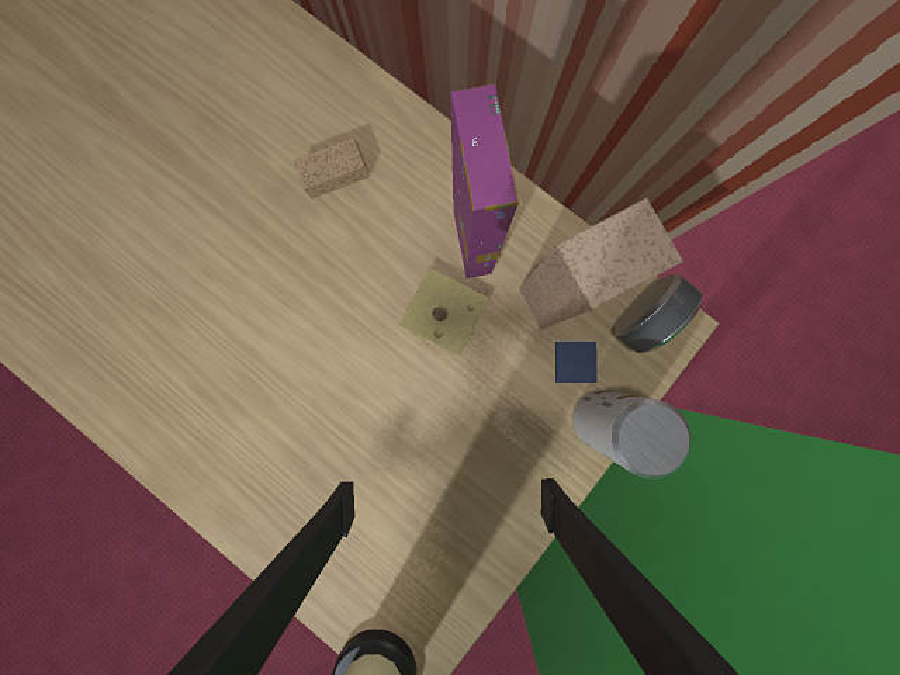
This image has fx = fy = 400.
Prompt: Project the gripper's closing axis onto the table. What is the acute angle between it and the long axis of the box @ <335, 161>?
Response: 20°

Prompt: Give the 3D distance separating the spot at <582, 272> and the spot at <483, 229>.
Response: 7.9cm

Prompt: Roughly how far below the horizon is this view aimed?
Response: 86°

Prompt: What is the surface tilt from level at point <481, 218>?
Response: 90°

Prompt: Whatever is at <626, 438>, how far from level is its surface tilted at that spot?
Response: 1°

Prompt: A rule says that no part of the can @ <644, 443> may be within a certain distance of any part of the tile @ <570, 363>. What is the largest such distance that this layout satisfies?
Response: 0.9cm

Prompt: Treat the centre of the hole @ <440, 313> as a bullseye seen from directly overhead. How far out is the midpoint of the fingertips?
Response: 11.4cm

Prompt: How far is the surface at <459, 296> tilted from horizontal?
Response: 0°

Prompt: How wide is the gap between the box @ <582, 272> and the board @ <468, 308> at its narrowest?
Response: 3.7cm

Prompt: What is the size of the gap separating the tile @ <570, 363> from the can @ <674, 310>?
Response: 2.4cm

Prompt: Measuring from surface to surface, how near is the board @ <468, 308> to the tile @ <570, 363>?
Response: 9.0cm

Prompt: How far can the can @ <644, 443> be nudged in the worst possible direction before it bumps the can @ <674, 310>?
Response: 4.6cm

